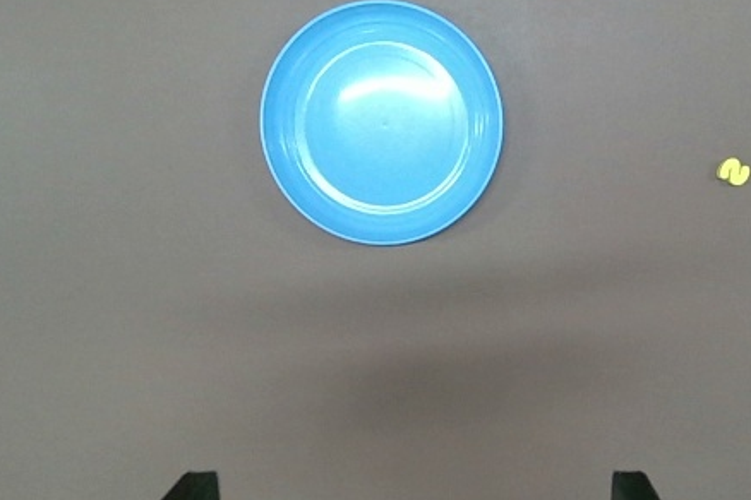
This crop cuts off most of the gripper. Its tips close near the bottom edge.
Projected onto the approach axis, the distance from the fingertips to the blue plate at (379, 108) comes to 16.0 inches.
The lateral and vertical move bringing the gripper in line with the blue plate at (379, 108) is 2.3 inches left and 5.2 inches up.
